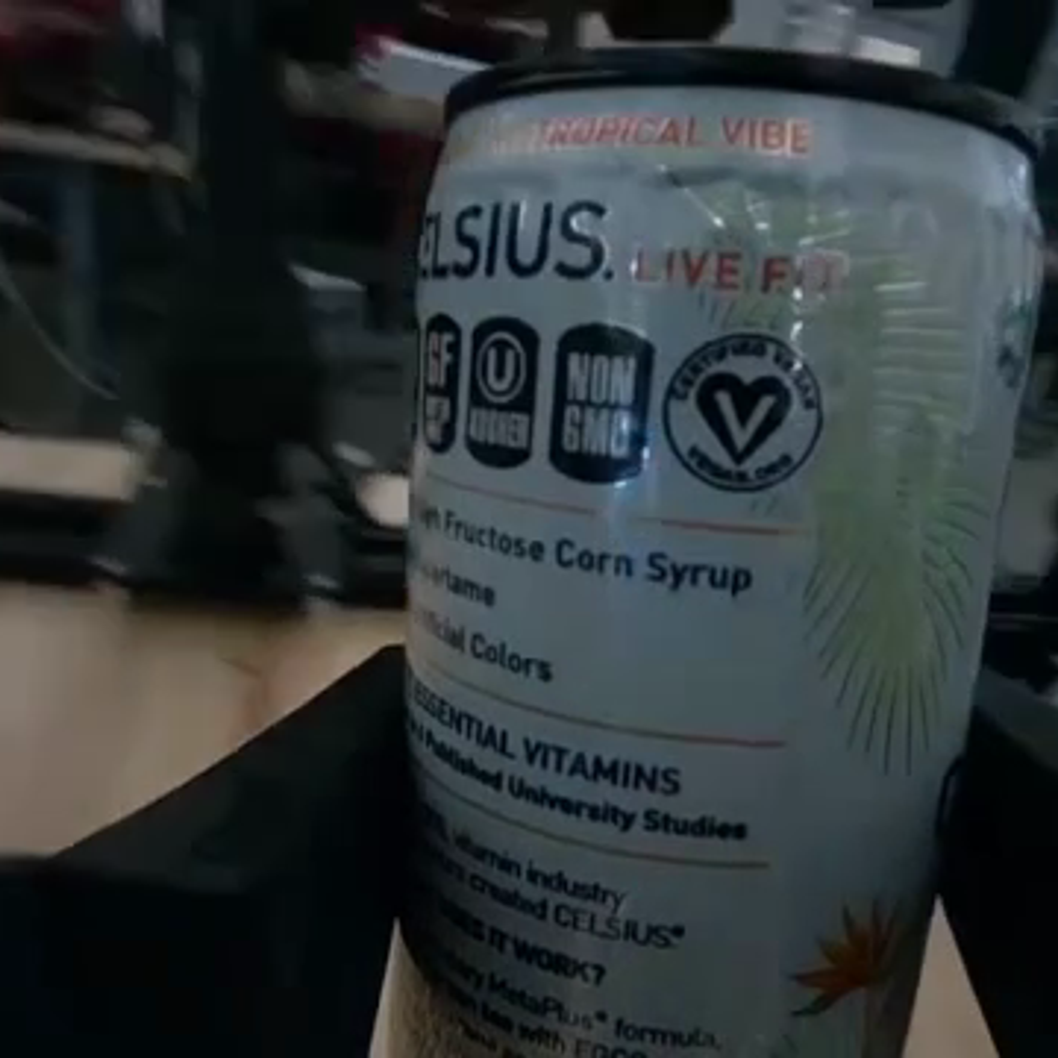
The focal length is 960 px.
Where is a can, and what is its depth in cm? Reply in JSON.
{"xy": [730, 233], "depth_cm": 6.6}
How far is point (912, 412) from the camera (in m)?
0.071
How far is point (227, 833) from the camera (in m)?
0.063
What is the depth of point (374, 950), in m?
0.081
